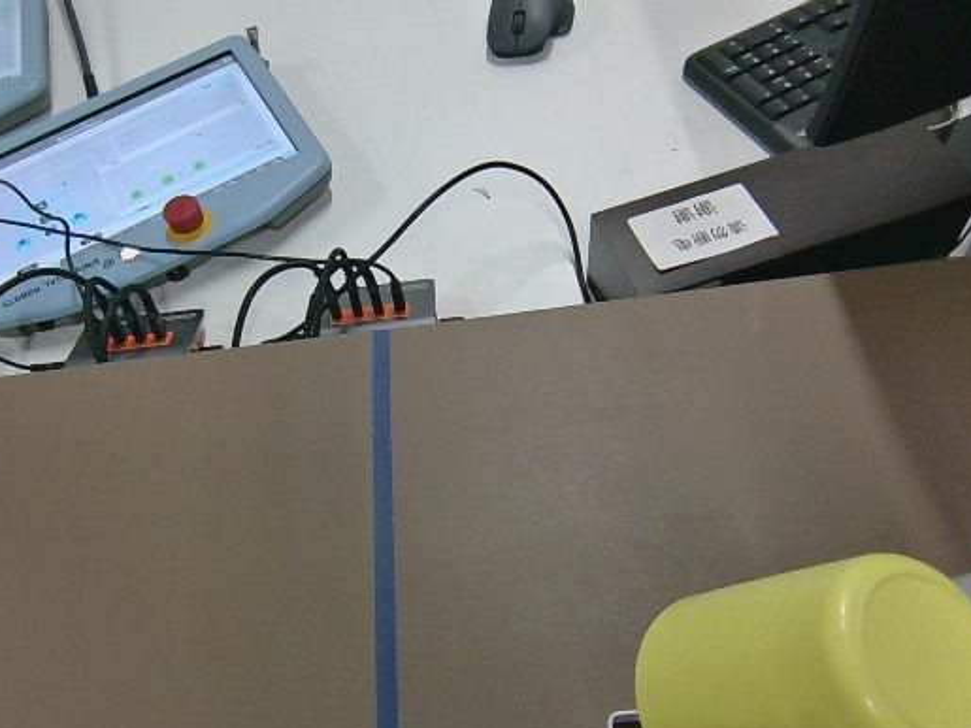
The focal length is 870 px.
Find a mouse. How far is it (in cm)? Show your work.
Location: (515, 33)
Endpoints: (487, 29), (570, 29)
Apparent size = 570 − 487 = 83 px
Real size ≈ 7.6 cm
Depth = focal length × real size / apparent size = 870 × 7.6 / 83 = 79.7 cm
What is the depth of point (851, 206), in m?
0.55
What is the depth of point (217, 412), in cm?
49.4
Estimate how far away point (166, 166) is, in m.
0.72
